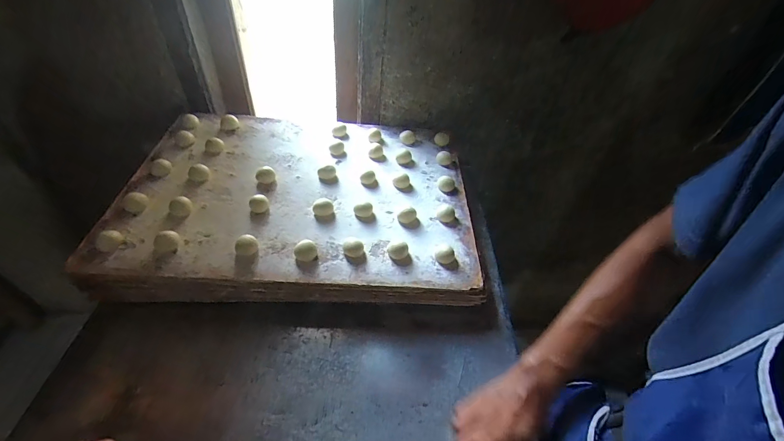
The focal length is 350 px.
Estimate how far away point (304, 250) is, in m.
0.512
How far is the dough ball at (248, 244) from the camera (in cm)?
51.9
